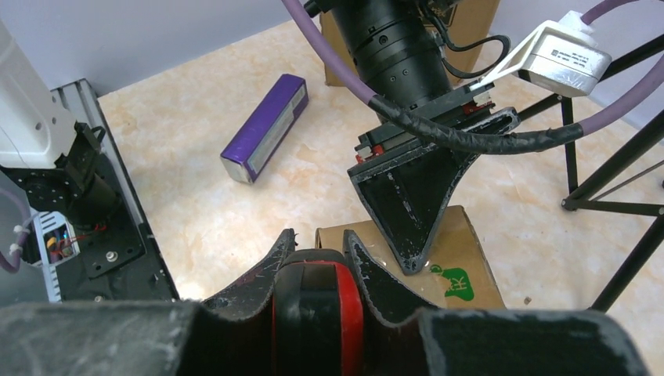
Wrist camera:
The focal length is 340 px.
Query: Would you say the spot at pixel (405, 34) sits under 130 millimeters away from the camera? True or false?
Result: false
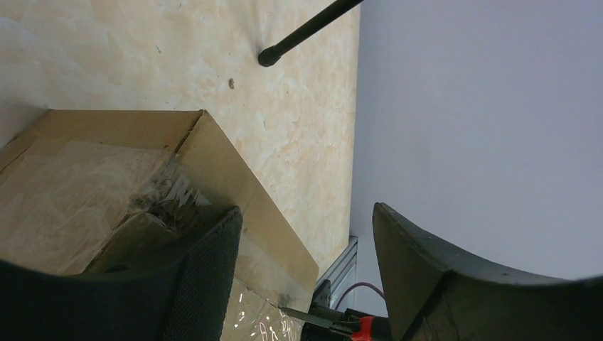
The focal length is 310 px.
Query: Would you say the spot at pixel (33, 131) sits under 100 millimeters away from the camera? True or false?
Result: false
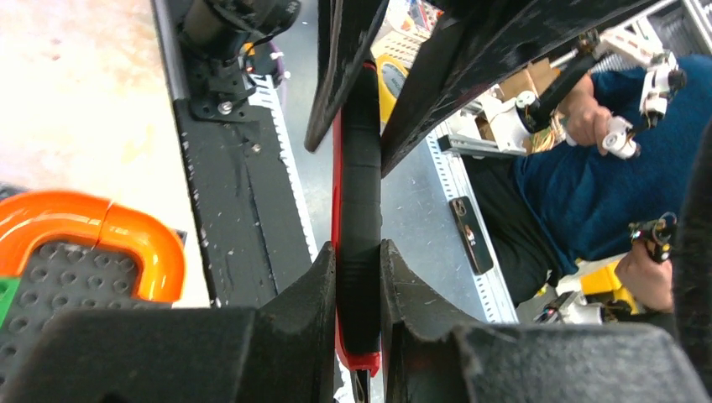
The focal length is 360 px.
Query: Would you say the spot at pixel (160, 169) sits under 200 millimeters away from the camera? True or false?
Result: false
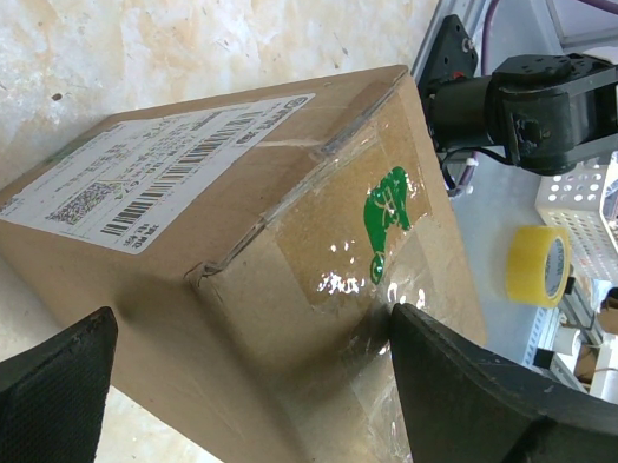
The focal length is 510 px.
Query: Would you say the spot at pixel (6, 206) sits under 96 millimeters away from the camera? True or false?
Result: false
